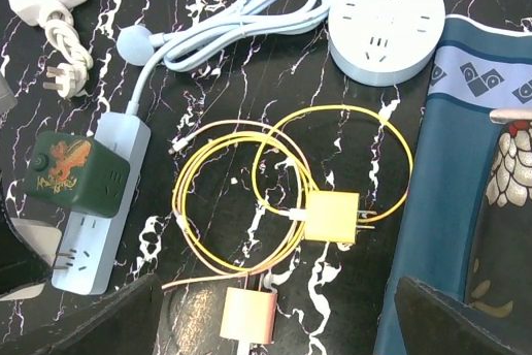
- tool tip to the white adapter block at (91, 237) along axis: 15.3 cm
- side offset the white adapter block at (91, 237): left 17.3 cm
